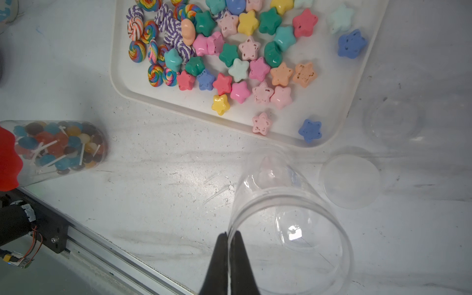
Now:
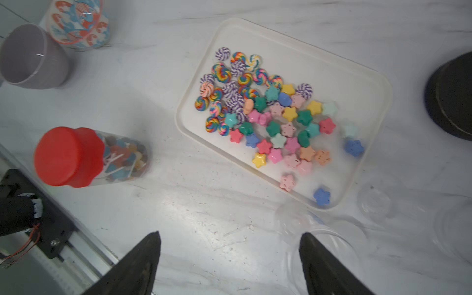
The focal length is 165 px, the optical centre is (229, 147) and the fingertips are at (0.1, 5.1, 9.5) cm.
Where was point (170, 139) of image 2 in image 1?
[119, 109]
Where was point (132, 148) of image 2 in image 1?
[73, 131]
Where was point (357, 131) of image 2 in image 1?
[353, 15]
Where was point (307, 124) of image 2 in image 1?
[274, 32]
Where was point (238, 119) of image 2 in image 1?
[182, 56]
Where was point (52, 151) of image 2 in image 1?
out of view
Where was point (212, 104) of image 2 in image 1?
[148, 47]
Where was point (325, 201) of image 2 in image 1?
[314, 135]
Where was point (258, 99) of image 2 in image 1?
[201, 17]
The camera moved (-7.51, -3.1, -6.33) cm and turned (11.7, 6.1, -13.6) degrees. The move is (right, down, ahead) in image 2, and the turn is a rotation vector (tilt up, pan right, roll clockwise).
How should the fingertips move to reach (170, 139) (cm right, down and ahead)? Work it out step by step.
Same point in image 1: (119, 109)
Lens distortion: small
With the camera's turn undone = (119, 109) rotated by (-11.7, -6.1, 13.6) degrees = (106, 114)
Parallax in x = 106 - 170 = -64 px
Pixels from centre = 106 - 229 = -123 px
Depth = (focal length × move right - pixels from centre × move ahead) / parallax = (165 × (-7.51) - (-123) × (-6.33)) / (-64) = (-1239.15 - 778.59) / (-64) = -2017.74 / (-64) = 31.5 cm
Right of the camera = (x - centre x) × depth / focal length = (170 - 229) × 31.5 / 165 = -11.3 cm
Down from the camera = (y - centre y) × depth / focal length = (139 - 147) × 31.5 / 165 = -1.5 cm
Offset = (right, down, depth) - fingertips = (-11.3, -1.5, 31.5) - (0.1, 5.1, 9.5) = (-11.4, -6.6, 22.0) cm
Is that point where the fingertips would close? no
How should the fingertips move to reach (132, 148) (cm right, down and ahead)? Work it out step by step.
Same point in image 1: (73, 131)
Lens distortion: small
With the camera's turn undone = (73, 131) rotated by (-11.7, -6.1, 13.6) degrees = (46, 123)
Parallax in x = 46 - 132 = -86 px
Pixels from centre = 46 - 229 = -183 px
Depth = (focal length × move right - pixels from centre × move ahead) / parallax = (165 × (-7.51) - (-183) × (-6.33)) / (-86) = (-1239.15 - 1158.39) / (-86) = -2397.54 / (-86) = 27.9 cm
Right of the camera = (x - centre x) × depth / focal length = (132 - 229) × 27.9 / 165 = -16.4 cm
Down from the camera = (y - centre y) × depth / focal length = (148 - 147) × 27.9 / 165 = 0.2 cm
Offset = (right, down, depth) - fingertips = (-16.4, 0.2, 27.9) - (0.1, 5.1, 9.5) = (-16.5, -4.9, 18.4) cm
Is that point where the fingertips would close? no
